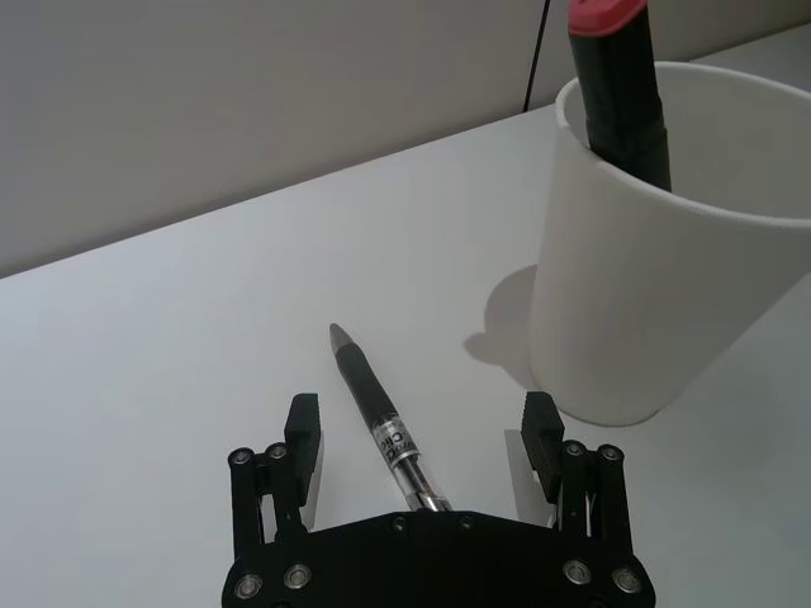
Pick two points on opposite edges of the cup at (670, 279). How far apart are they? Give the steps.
Actual span ≈ 12.5 cm
Opposite edges: (652, 414), (699, 65)
Span in pixels = sqrt((699 - 652)^2 + (414 - 65)^2) = 352 px
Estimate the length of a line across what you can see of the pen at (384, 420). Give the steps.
Actual span ≈ 1.2 cm
Opposite edges: (369, 429), (398, 413)
Span in pixels = sqrt((398 - 369)^2 + (429 - 413)^2) = 33 px
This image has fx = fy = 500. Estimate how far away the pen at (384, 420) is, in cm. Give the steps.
Distance from the camera = focal length * actual span / span in pixels = 500 * 1.2 / 33 = 18.2 cm
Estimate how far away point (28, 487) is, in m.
0.178
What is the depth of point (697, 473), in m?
0.187
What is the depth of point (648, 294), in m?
0.137
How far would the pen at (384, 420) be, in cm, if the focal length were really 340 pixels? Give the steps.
Distance from the camera = focal length * actual span / span in pixels = 340 * 1.2 / 33 = 12.4 cm
